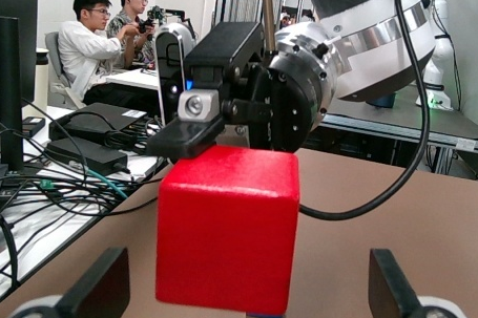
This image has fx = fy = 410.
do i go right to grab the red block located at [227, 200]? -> no
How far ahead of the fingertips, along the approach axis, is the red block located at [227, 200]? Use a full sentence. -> The along-axis distance from the fingertips to the red block located at [227, 200] works out to 41mm.
